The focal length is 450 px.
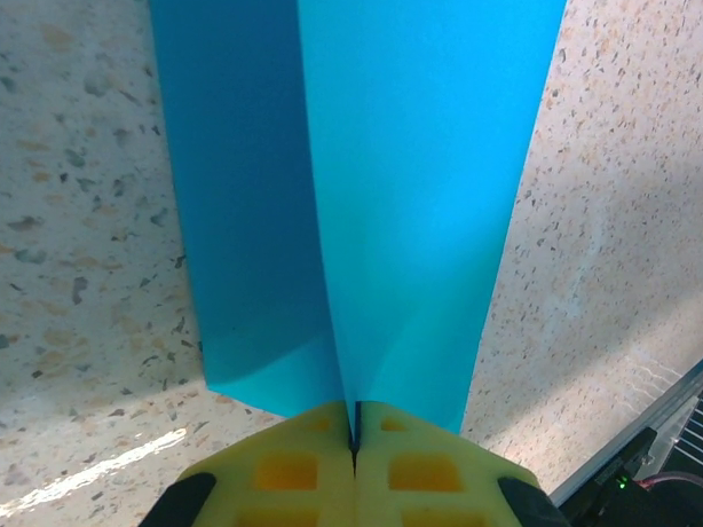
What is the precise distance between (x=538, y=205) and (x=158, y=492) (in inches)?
5.62

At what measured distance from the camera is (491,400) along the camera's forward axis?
199mm

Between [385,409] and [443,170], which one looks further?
[443,170]

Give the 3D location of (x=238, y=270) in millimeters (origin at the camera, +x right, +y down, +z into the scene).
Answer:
(-23, 1, 90)

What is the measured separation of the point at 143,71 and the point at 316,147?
1.35 inches

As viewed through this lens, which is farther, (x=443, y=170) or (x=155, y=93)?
(x=443, y=170)

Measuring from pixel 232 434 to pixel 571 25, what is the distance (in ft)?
0.478

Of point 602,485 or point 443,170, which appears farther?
point 602,485

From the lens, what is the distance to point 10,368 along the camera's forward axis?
0.074 m

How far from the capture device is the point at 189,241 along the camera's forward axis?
0.272 feet

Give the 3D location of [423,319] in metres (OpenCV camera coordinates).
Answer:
(0.022, 0.017, 0.138)

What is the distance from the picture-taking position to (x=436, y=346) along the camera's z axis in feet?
0.487

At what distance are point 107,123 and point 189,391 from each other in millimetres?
58

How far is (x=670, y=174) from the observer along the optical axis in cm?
21.9

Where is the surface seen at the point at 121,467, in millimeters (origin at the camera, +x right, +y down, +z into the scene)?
(-50, 44, 96)

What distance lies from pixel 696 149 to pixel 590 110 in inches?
4.80

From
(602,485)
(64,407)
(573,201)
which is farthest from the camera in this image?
(602,485)

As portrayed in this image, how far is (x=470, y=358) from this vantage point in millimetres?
166

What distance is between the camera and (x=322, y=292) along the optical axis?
105 millimetres

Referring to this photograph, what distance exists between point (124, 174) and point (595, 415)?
1.153 feet

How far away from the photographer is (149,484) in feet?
0.335

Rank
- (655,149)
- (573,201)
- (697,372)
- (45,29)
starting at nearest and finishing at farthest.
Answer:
(45,29) < (573,201) < (655,149) < (697,372)

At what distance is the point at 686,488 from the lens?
400mm
